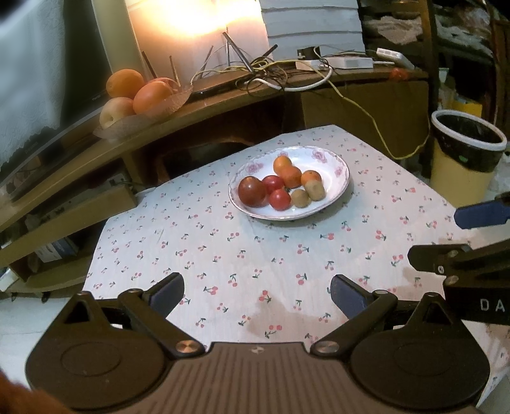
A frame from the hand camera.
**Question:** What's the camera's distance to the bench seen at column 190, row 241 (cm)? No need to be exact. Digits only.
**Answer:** 34

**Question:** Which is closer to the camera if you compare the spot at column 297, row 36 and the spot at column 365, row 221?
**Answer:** spot at column 365, row 221

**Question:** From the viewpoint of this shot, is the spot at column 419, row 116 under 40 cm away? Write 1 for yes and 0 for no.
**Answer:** 0

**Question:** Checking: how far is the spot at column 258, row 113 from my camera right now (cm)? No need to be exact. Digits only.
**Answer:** 59

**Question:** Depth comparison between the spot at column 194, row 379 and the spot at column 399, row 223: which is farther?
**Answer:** spot at column 399, row 223

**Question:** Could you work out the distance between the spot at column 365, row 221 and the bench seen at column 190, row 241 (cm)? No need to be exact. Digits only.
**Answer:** 24

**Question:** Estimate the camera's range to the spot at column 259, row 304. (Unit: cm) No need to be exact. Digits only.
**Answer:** 24

